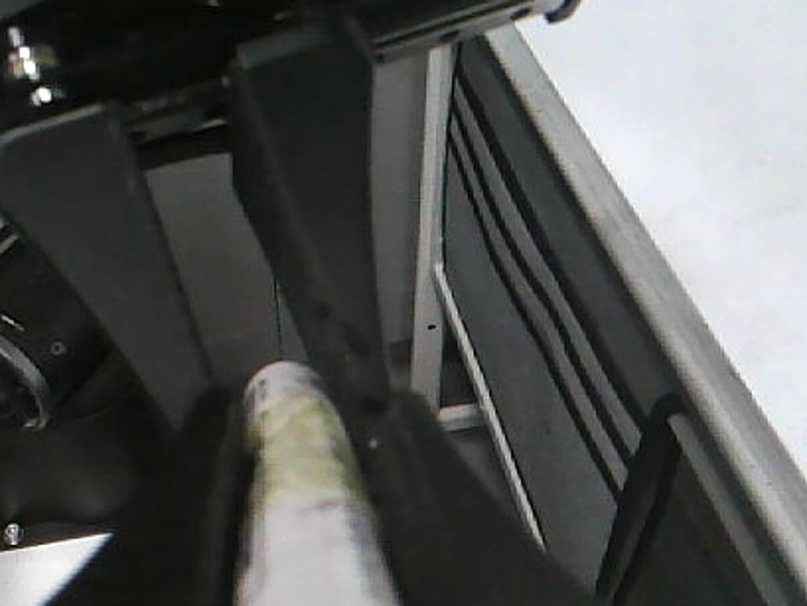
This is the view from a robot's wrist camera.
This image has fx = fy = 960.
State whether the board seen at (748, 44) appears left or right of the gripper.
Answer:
Right
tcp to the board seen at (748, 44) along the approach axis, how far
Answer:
341 mm
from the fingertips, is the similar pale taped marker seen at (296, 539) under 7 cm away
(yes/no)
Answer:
Yes
